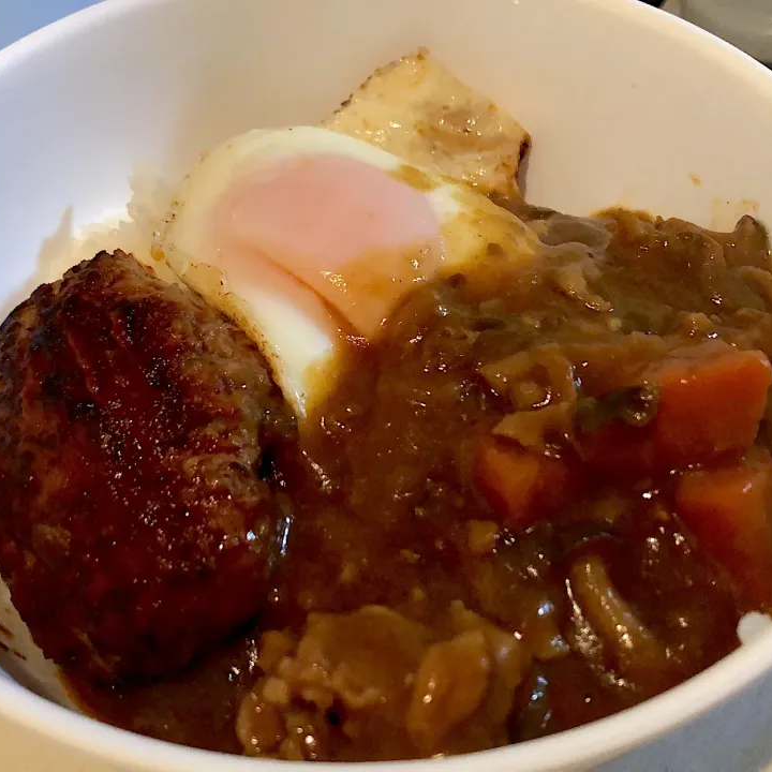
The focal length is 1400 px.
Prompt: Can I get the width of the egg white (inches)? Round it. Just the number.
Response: 3

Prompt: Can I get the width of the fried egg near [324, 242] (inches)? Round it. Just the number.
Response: 3

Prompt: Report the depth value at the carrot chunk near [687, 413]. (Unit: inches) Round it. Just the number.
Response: 10

